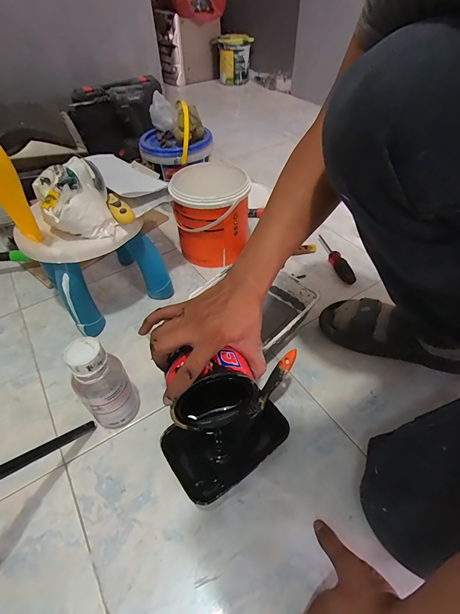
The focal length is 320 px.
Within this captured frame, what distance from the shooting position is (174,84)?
6.374 ft

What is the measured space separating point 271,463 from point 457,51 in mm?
507

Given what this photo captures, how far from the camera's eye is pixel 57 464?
0.495 meters

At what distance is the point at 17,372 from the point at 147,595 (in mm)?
431

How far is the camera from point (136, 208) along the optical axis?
0.607 m

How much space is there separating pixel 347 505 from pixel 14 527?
1.513 feet

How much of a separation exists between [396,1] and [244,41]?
1.910 meters

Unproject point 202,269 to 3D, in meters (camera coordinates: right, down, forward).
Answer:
(-0.068, -0.093, 0.802)

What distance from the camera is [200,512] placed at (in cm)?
44.9

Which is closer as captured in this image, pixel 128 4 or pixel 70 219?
pixel 70 219

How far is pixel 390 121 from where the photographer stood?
0.249 metres

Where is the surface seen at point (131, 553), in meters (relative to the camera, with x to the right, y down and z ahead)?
(-0.128, 0.321, 0.419)

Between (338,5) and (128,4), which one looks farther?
(338,5)

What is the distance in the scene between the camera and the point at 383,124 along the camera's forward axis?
0.823 ft

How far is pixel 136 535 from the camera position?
17.02 inches

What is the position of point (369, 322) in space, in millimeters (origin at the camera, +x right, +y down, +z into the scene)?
(258, 29, 597)

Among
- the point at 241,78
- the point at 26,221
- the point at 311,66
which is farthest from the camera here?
the point at 241,78

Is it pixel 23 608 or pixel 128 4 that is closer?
pixel 23 608

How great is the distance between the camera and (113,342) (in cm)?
65.8

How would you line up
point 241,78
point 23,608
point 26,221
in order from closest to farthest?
1. point 23,608
2. point 26,221
3. point 241,78

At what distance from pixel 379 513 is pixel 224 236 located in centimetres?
58.5

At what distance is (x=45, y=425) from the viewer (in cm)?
53.9

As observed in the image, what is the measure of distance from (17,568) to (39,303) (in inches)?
19.60
